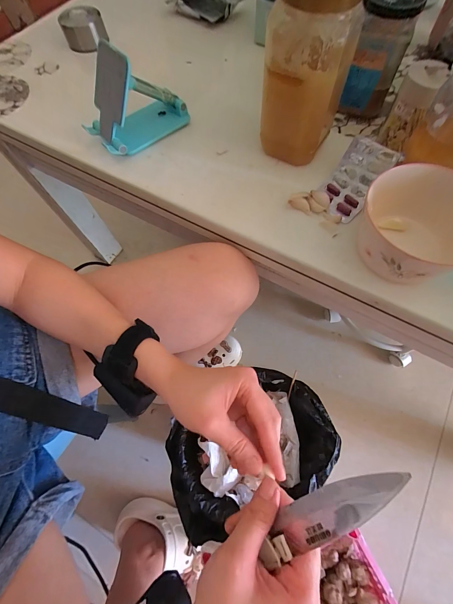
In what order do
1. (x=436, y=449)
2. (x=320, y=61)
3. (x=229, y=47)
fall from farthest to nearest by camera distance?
(x=436, y=449)
(x=229, y=47)
(x=320, y=61)

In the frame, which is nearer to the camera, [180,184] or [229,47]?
[180,184]

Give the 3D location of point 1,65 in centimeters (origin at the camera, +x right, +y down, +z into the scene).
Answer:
(-36.5, -38.3, 46.3)

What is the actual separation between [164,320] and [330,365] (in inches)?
21.03

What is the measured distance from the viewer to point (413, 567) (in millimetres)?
526

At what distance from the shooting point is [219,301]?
0.309 metres

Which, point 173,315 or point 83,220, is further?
point 83,220

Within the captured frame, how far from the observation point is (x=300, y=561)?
0.167 meters

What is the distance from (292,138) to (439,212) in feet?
0.597

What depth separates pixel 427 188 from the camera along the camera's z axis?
0.254 m

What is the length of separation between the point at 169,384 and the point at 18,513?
25.7 cm

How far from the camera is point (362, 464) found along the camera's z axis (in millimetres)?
605

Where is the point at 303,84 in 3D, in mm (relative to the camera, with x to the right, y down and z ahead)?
(78, -215, 269)

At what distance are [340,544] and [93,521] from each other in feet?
1.698

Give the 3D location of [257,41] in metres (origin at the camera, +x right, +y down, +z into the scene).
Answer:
(0.054, -0.440, 0.464)

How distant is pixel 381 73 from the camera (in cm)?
34.0

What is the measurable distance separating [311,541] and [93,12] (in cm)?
73.3

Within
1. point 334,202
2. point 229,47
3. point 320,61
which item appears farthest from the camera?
point 229,47

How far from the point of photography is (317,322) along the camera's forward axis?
0.752 metres

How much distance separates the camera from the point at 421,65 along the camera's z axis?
29.1 cm

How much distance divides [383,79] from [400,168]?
0.585ft

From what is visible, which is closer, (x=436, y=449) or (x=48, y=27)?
(x=48, y=27)

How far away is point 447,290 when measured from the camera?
10.08 inches
